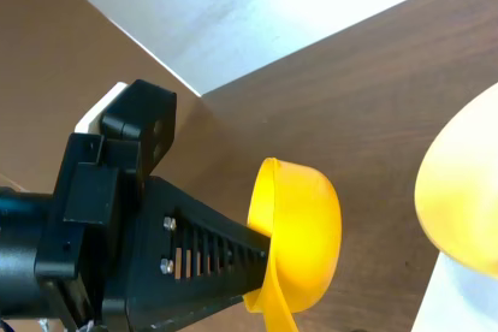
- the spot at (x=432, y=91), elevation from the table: 0in
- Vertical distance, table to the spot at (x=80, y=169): 9in
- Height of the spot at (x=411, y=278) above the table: 0in
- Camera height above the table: 10in
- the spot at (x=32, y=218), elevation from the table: 9in
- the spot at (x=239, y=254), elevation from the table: 6in
